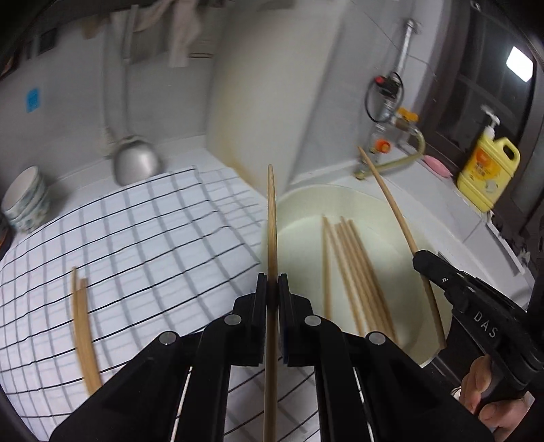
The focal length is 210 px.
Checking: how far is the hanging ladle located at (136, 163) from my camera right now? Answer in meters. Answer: Approx. 0.306 m
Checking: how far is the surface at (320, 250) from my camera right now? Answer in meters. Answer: Approx. 0.292 m
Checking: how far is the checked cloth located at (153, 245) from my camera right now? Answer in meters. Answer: Approx. 0.261 m
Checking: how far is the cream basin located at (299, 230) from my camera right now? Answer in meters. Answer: Approx. 0.309 m
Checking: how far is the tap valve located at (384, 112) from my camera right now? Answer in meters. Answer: Approx. 0.397 m
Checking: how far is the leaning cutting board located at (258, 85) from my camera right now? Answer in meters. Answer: Approx. 0.293 m
